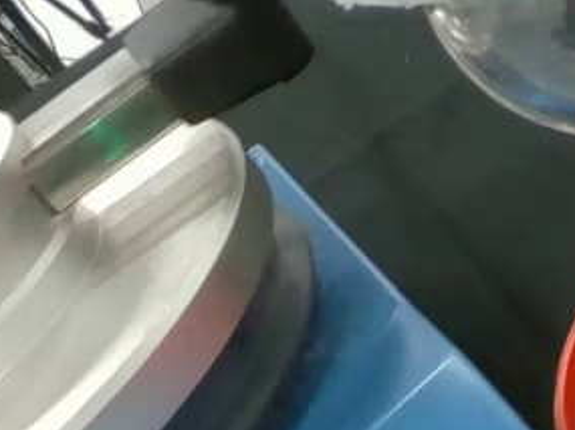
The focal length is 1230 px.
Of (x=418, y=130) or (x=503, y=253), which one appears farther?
(x=418, y=130)

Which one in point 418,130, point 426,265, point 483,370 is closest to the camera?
point 483,370

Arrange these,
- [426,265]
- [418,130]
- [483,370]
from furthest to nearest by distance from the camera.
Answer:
[418,130]
[426,265]
[483,370]

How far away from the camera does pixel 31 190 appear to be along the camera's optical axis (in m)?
0.241

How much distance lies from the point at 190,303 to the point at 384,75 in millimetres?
311

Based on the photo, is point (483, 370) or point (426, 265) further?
point (426, 265)

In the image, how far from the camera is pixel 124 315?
8.78 inches

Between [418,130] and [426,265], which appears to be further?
[418,130]

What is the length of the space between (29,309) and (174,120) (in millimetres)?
47

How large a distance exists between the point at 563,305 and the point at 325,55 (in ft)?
0.863

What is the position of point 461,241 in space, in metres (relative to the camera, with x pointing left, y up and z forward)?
(-0.054, -0.008, 0.383)

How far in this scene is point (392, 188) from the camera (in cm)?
43.5

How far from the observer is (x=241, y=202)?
9.31 inches

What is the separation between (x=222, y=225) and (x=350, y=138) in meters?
0.257

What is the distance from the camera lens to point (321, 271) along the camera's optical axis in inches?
10.40

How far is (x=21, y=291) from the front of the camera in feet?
0.760

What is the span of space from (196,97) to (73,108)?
2.7 cm

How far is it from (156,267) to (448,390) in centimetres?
6.1

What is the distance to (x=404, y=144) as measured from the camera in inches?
17.90

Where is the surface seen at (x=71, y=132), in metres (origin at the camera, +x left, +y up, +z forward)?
(0.041, 0.016, 0.246)

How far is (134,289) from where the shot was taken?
0.754 ft

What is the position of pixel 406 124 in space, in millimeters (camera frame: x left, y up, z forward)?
(-45, 35, 468)

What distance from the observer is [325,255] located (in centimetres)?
26.9
